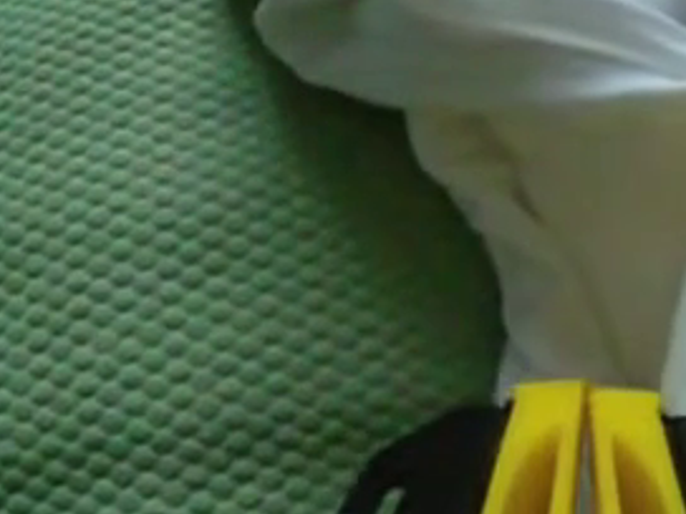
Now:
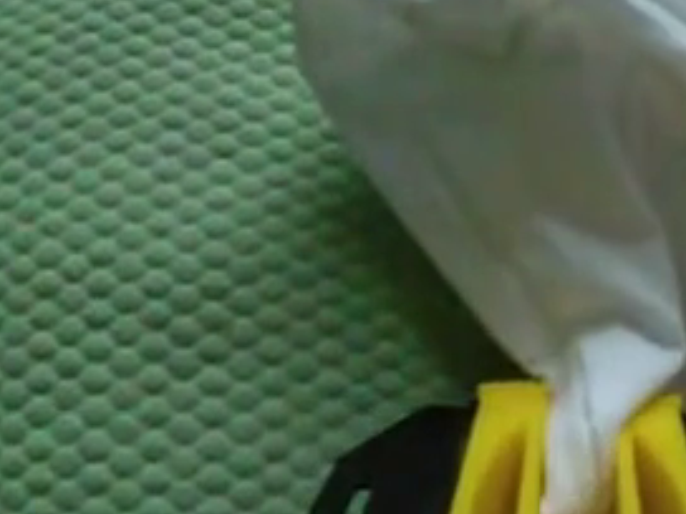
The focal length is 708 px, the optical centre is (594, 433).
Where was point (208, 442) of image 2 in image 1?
[221, 335]
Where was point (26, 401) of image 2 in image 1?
[69, 326]
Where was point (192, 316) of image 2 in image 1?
[197, 239]
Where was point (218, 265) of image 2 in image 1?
[214, 199]
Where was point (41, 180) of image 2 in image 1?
[62, 156]
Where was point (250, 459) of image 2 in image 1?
[256, 345]
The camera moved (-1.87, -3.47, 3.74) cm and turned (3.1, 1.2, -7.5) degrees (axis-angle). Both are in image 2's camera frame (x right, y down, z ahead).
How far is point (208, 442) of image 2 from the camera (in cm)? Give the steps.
Match in image 1: (221, 335)
Lens distortion: too large to triangulate
Depth: about 15.4 cm
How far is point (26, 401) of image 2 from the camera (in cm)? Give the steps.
Match in image 1: (69, 326)
Lens distortion: too large to triangulate
Depth: about 13.7 cm
